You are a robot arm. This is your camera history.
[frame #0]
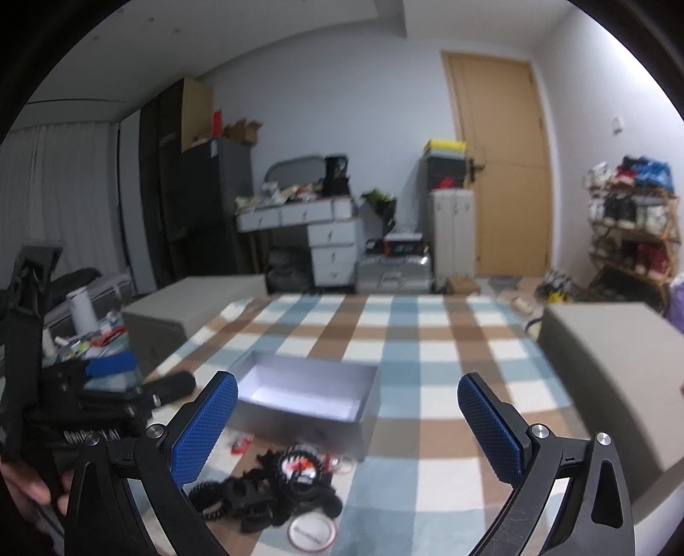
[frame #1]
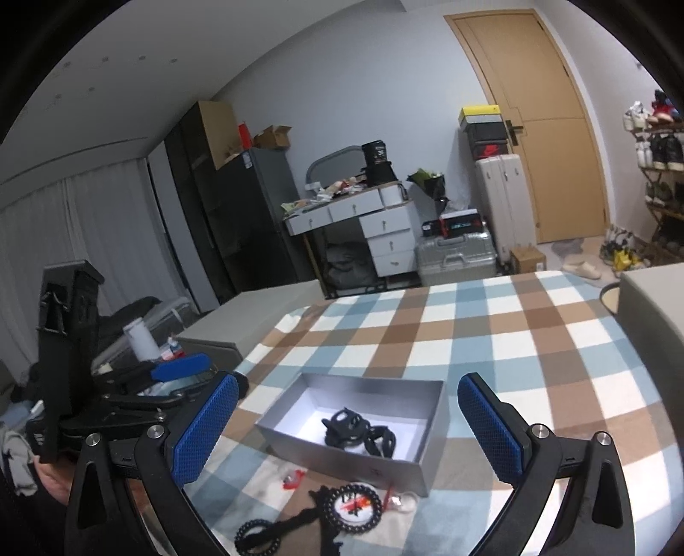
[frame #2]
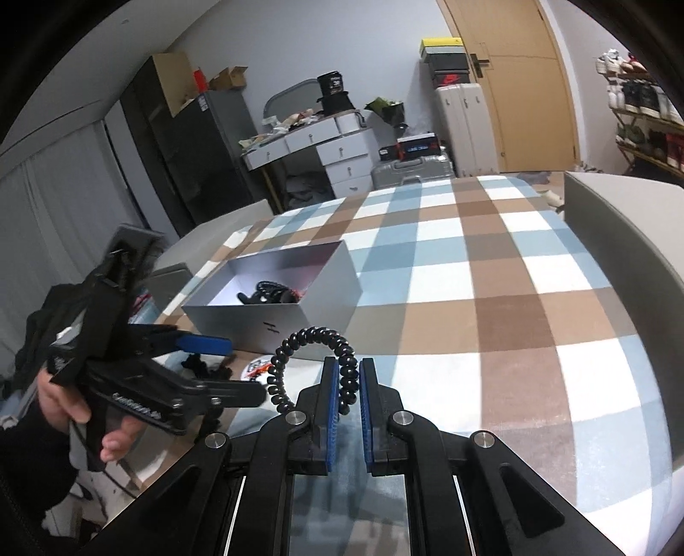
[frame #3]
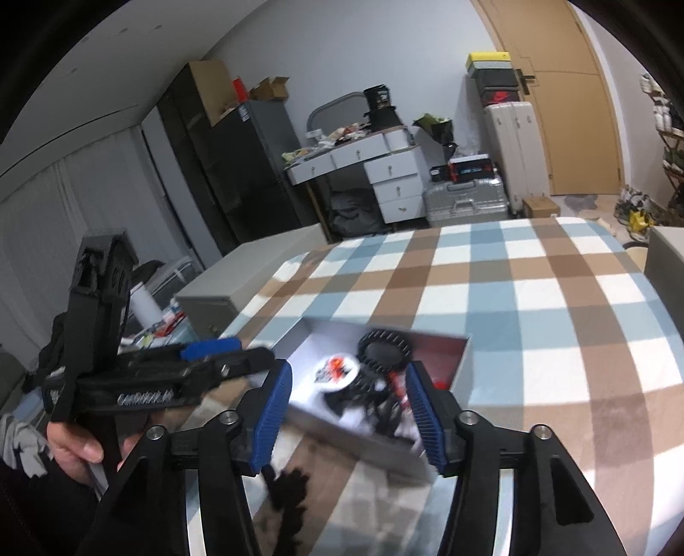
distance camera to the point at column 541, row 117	119 centimeters
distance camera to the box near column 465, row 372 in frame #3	17 centimeters
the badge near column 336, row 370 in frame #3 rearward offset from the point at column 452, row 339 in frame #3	3 centimeters
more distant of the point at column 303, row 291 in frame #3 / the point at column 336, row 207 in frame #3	the point at column 336, row 207 in frame #3
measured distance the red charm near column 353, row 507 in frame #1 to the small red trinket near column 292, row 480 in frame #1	8 centimeters
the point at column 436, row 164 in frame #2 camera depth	125 centimeters
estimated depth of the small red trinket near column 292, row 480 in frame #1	22 centimeters
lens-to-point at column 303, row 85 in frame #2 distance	159 centimeters
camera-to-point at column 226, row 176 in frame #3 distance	205 centimeters
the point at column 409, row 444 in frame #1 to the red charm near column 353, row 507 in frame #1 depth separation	6 centimeters
